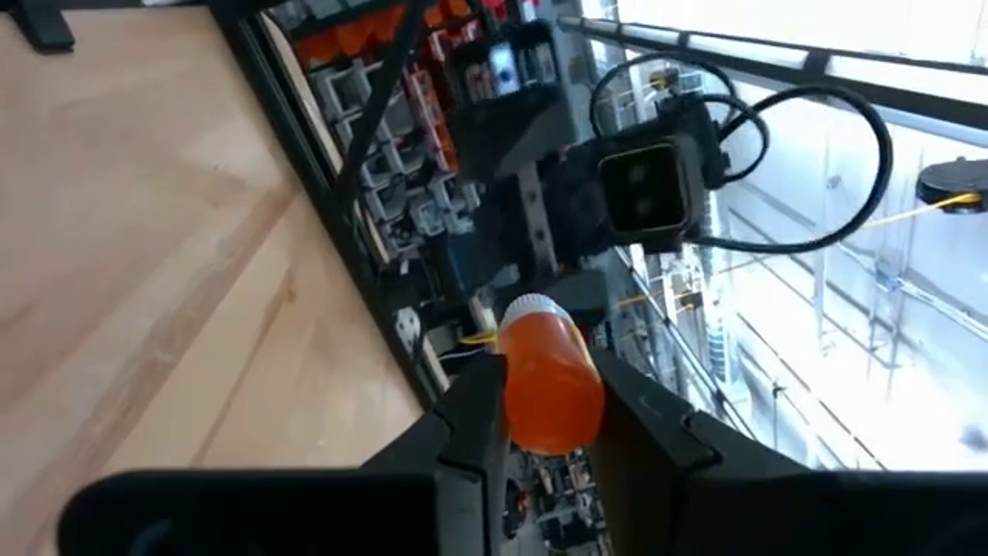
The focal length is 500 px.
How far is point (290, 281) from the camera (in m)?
0.457
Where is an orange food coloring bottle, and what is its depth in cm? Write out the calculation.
Location: (550, 385)
Edges: (507, 378), (596, 369)
Size in the image = sqrt((596 - 507)**2 + (378 - 369)**2) = 89 px
Actual size ~ 1.6 cm
Depth = focal length * actual size / size in the image = 500 * 1.6 / 89 = 9.0 cm
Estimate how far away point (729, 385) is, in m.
4.544
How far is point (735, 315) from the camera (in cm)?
448.4
